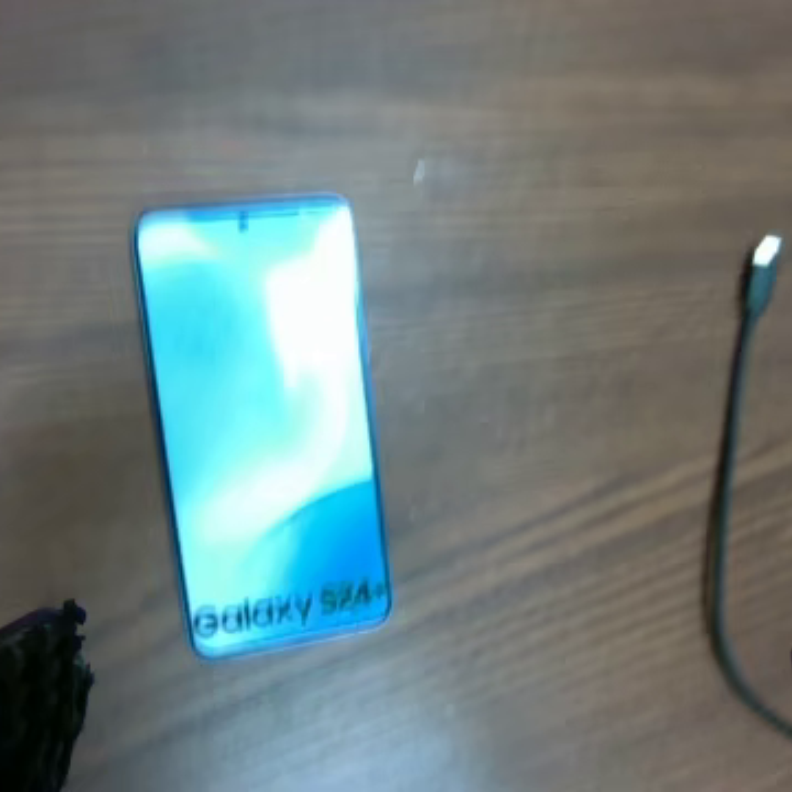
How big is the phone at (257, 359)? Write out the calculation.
True span ≈ 15.9 cm
Edges: (239, 204), (290, 643)
Apparent span = √((290 − 239)² + (643 − 204)²) = 442 px
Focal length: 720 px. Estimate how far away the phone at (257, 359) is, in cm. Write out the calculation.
Depth = focal length × true span / apparent span = 720 × 15.9 / 442 = 25.9 cm
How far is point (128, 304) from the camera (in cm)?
24.8
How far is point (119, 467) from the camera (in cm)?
25.1
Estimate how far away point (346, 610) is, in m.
0.266
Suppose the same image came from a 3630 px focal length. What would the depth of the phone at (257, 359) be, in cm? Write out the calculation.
Depth = focal length × true span / apparent span = 3630 × 15.9 / 442 = 130.6 cm
